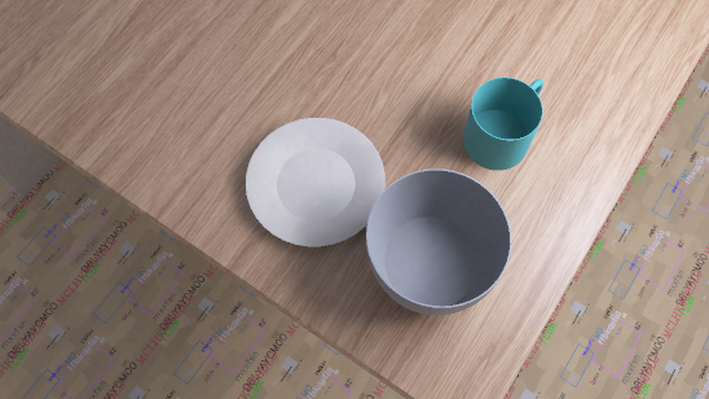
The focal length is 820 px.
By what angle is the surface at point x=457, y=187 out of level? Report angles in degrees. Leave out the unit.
84
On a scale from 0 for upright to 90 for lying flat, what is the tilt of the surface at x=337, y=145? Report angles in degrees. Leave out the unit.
69
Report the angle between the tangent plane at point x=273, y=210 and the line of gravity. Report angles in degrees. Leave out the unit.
69
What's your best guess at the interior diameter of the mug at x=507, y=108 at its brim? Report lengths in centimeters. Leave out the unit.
9.1
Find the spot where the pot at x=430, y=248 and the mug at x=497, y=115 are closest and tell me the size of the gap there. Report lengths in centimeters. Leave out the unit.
6.8
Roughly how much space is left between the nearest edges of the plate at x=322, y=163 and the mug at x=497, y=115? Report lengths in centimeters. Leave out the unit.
12.1
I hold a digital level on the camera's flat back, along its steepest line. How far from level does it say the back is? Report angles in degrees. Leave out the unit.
21
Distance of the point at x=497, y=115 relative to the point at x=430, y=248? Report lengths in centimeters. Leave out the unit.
22.1
